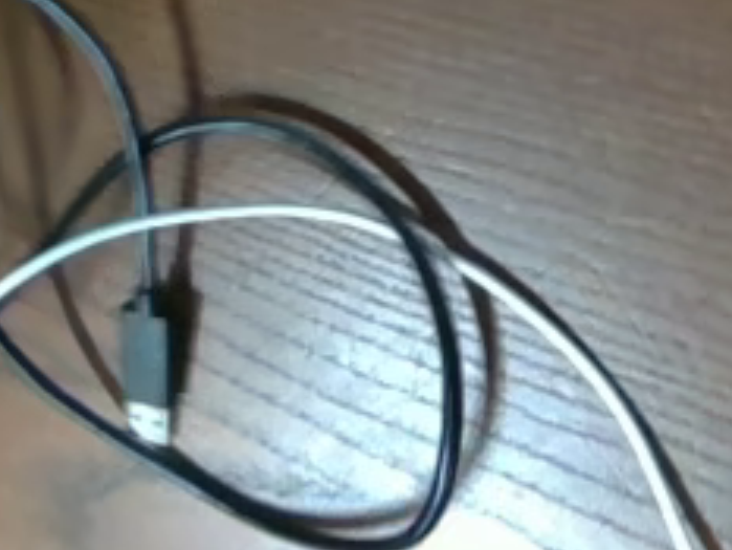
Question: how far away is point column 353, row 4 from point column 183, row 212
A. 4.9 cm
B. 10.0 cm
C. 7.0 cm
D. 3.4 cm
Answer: C

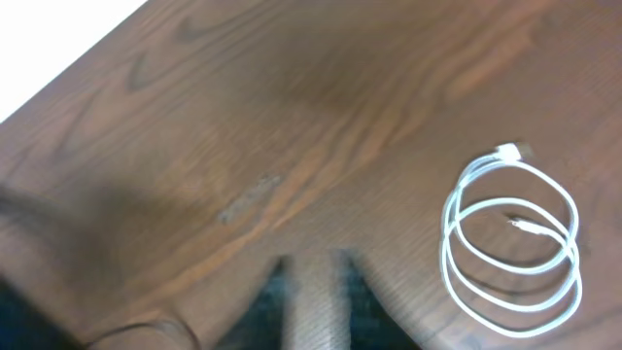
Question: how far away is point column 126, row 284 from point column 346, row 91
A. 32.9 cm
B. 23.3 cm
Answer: A

